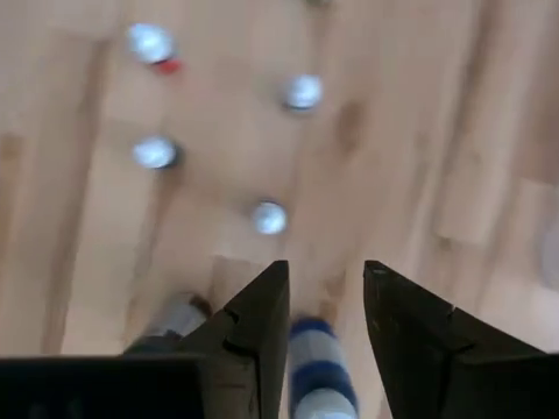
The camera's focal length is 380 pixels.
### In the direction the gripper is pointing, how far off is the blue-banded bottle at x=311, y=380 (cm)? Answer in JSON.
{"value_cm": 4.6}

